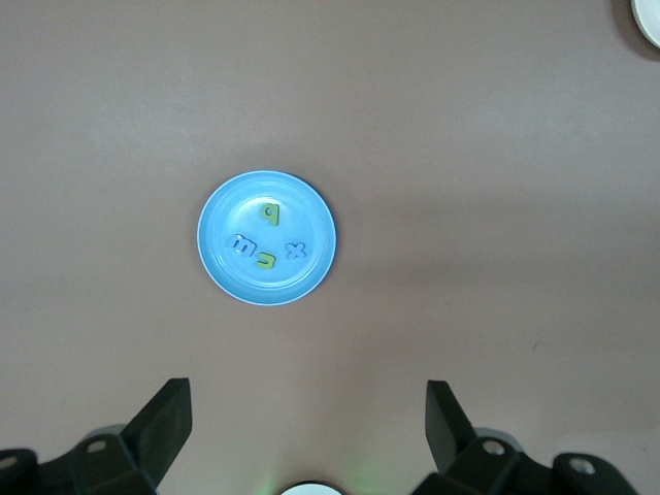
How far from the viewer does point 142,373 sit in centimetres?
63.9

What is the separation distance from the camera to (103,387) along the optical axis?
2.100ft

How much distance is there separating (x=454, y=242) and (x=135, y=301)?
0.50 metres

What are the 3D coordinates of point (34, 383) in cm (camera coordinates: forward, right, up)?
(63.3, -47.7, -21.0)

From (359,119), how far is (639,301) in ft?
1.81

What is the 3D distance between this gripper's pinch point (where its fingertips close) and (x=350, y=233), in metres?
0.45

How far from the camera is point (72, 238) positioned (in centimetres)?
58.6

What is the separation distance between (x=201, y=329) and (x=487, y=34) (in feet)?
1.98

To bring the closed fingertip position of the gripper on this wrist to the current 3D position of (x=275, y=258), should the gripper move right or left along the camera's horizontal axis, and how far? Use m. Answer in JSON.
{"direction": "left", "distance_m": 0.076}

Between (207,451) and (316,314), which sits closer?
(316,314)

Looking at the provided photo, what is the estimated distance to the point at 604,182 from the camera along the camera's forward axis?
0.61m

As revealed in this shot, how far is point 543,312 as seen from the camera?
2.138 ft

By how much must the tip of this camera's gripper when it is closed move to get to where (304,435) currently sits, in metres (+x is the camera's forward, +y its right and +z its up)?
(0.514, -0.038, -0.251)

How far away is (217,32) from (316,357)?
0.50m

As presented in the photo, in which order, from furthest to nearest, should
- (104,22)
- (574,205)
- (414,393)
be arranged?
1. (414,393)
2. (574,205)
3. (104,22)

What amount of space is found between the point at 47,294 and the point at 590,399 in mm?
908

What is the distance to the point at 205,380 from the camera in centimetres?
64.7

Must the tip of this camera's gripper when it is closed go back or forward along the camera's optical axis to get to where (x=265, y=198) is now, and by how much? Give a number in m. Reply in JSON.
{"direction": "forward", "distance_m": 0.419}

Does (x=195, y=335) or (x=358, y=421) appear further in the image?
(x=358, y=421)

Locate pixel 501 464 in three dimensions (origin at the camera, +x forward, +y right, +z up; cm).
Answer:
(9.7, 4.1, -5.2)

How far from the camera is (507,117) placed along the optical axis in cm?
58.1

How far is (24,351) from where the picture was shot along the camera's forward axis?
0.62 metres

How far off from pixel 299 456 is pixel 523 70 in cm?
70.7

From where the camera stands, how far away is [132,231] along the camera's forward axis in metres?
0.59

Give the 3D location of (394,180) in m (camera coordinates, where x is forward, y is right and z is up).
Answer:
(0.592, 0.091, 0.105)

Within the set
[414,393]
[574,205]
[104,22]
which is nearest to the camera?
[104,22]

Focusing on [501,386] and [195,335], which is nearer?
[195,335]
